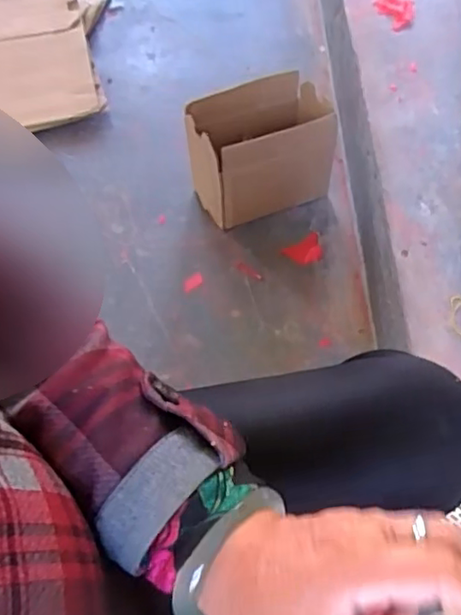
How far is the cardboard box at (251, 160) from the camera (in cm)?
93.8
